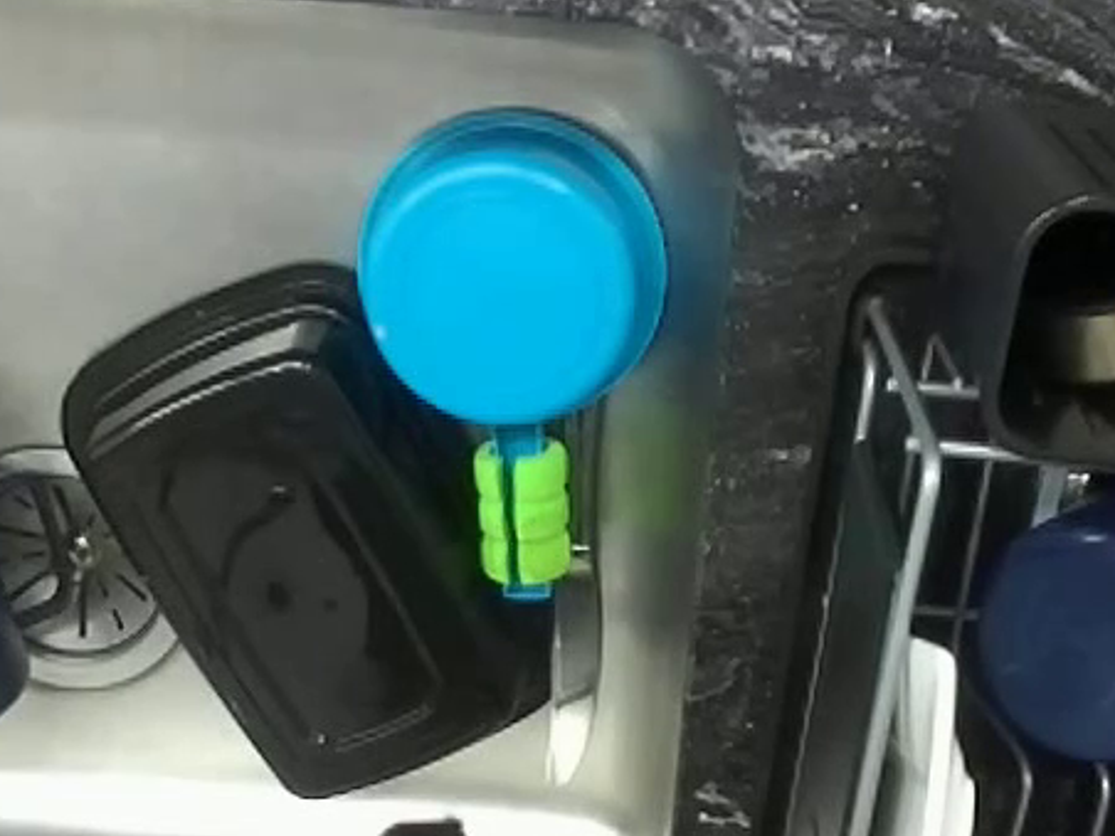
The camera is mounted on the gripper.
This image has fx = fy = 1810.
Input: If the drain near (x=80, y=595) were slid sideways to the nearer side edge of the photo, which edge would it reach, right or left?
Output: left
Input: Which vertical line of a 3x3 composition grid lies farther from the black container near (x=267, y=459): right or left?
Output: right
